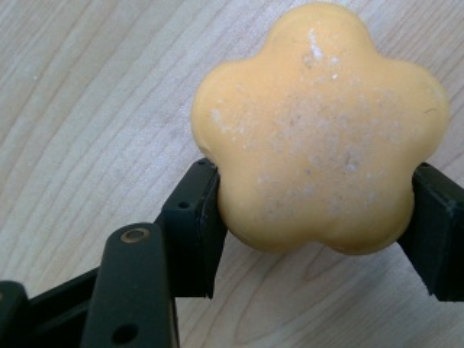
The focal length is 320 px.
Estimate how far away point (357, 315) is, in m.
0.122
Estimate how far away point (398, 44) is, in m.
0.106
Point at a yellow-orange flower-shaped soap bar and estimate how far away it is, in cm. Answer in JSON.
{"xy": [321, 116], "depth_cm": 7.3}
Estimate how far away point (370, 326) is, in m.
0.122
